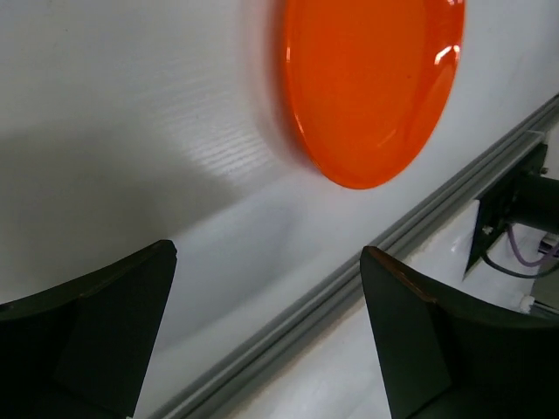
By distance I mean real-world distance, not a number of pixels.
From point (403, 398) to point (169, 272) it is 10.0cm.
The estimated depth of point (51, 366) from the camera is 7.2cm.
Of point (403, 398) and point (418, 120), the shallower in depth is point (403, 398).
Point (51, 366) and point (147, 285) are 5.1cm apart.
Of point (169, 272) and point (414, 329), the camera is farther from point (169, 272).
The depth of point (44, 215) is 11.4cm.
